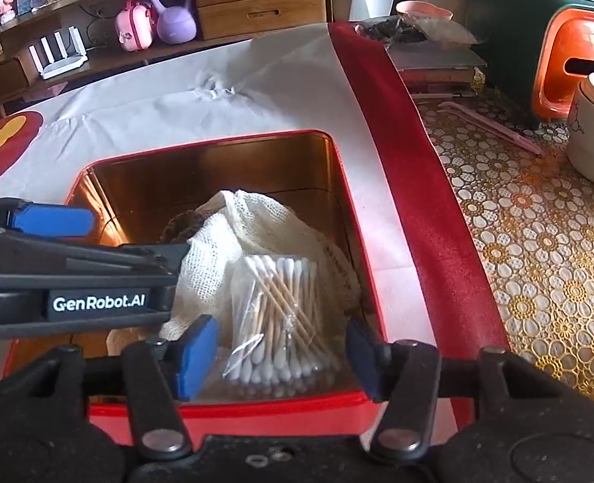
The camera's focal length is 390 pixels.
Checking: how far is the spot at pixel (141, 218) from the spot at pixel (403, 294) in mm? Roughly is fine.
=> 201
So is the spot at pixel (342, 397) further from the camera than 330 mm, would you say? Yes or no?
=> no
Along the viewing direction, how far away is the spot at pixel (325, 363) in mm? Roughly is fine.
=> 163
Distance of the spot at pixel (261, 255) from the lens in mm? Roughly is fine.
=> 197
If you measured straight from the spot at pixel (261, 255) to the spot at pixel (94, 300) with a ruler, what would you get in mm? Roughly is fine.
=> 93
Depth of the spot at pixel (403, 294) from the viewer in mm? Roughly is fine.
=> 241
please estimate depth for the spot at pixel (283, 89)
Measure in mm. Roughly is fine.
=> 390
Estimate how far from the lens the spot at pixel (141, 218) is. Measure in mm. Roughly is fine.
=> 295
